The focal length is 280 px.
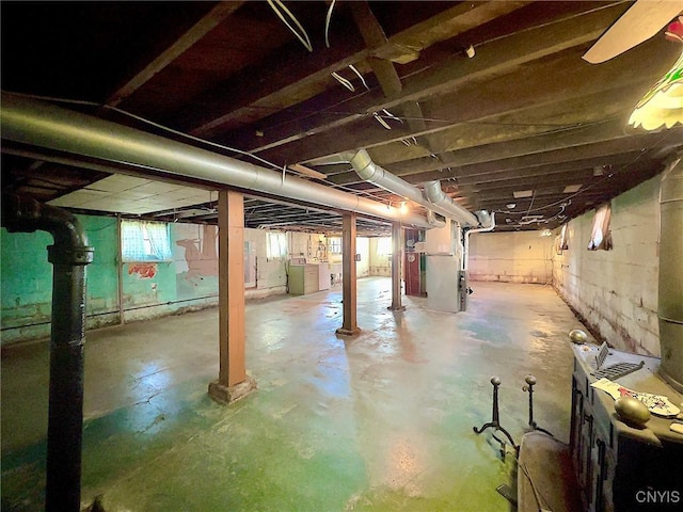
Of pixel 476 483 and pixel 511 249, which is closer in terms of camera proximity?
pixel 476 483

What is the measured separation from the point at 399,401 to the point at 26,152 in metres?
3.29

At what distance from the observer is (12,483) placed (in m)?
1.72

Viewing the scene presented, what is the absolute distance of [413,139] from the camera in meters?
2.12

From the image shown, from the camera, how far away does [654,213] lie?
272 cm

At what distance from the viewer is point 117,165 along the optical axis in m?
2.00

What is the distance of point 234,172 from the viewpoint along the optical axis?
2.00 m

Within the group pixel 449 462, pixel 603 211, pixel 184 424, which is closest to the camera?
pixel 449 462

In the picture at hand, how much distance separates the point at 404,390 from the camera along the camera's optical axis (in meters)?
2.81

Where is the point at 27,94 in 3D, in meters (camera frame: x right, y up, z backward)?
(-1.39, 0.72, -1.23)

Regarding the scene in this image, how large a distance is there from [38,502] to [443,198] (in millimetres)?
4142

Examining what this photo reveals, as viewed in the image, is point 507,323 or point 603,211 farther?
point 507,323

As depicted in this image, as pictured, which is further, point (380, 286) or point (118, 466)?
point (380, 286)

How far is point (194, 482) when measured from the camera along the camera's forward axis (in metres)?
1.71

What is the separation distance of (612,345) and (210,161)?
551cm

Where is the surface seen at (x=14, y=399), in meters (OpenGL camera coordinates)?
(-3.22, -1.41, -2.72)

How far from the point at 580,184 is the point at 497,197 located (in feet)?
3.41

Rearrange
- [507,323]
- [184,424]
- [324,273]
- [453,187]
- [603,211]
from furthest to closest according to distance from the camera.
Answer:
[324,273] > [507,323] > [603,211] > [453,187] > [184,424]

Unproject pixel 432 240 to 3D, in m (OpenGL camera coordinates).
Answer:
(2.14, 0.36, -6.48)

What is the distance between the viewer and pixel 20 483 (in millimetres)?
1721

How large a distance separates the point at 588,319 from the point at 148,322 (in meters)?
8.66

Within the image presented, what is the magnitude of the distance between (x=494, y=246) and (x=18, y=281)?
45.6 feet

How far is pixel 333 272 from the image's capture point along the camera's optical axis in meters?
11.2
